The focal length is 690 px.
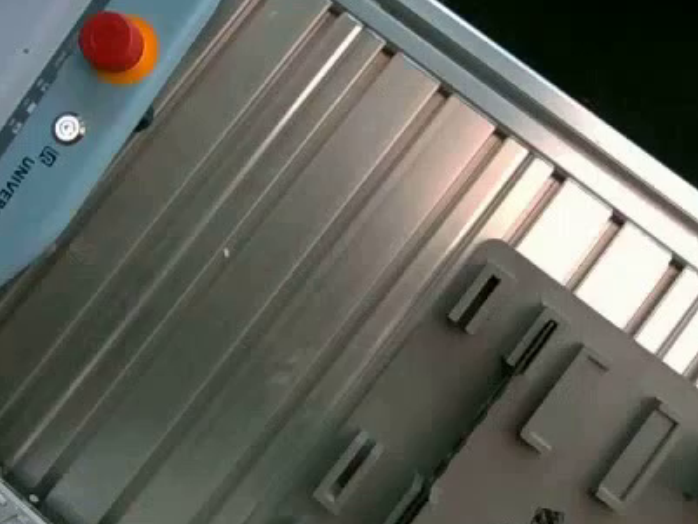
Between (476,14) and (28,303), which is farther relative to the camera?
(476,14)

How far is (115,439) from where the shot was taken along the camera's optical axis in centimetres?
39.3

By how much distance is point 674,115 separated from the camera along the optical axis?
108.2 centimetres

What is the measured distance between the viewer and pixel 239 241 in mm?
385

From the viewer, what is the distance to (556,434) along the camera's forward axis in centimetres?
35.9

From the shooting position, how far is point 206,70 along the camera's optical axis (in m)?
0.39

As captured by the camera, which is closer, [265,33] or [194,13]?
[194,13]

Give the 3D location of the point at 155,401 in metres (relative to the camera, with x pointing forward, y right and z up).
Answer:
(0.391, -0.103, -0.074)

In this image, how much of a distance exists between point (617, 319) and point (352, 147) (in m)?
0.17

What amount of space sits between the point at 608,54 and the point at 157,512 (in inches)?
39.97

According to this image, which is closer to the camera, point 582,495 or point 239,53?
point 582,495

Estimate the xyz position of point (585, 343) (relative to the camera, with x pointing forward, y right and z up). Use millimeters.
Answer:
(359, 126, -44)

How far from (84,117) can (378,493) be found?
245mm

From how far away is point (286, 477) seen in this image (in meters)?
0.38

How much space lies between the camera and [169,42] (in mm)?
349

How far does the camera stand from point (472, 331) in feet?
1.19

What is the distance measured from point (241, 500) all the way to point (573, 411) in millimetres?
184

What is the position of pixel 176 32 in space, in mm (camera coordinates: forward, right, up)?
(348, -85, 115)

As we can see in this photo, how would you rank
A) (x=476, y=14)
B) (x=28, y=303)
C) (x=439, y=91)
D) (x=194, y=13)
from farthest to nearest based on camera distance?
1. (x=476, y=14)
2. (x=28, y=303)
3. (x=439, y=91)
4. (x=194, y=13)

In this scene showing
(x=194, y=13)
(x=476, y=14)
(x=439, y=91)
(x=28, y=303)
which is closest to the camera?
(x=194, y=13)

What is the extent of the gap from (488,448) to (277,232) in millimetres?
161

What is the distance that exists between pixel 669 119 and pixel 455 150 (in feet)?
2.87

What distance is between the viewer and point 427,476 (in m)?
0.37
